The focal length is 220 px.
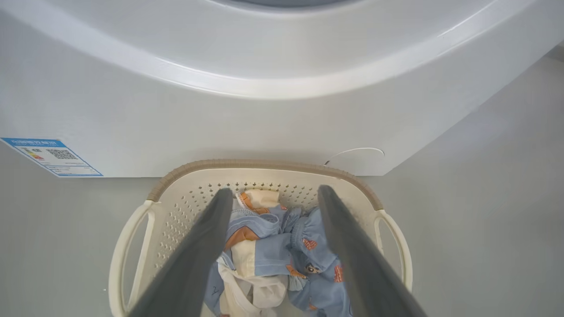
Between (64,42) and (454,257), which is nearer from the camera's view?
(64,42)

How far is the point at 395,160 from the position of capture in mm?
398

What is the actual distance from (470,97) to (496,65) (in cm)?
4.9

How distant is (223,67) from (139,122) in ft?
0.382

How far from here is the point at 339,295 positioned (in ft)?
0.850

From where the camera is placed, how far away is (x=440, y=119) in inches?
11.20

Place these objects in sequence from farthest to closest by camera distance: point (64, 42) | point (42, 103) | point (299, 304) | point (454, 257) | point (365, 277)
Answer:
1. point (454, 257)
2. point (299, 304)
3. point (42, 103)
4. point (64, 42)
5. point (365, 277)

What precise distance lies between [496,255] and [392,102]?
456mm

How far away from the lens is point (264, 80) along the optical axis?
0.721 feet

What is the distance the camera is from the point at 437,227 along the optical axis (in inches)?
17.10

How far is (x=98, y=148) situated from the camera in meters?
0.275

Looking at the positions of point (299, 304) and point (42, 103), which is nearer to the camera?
point (42, 103)

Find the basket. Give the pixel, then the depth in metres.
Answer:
[265,163], 0.286 metres

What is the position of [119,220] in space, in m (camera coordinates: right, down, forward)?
(-0.252, 0.104, 0.335)

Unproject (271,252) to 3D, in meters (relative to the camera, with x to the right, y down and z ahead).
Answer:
(-0.010, 0.120, 0.263)

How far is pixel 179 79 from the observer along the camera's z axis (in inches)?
7.82

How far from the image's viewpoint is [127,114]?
224 millimetres

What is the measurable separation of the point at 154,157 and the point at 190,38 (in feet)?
0.652

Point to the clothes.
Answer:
[268,246]
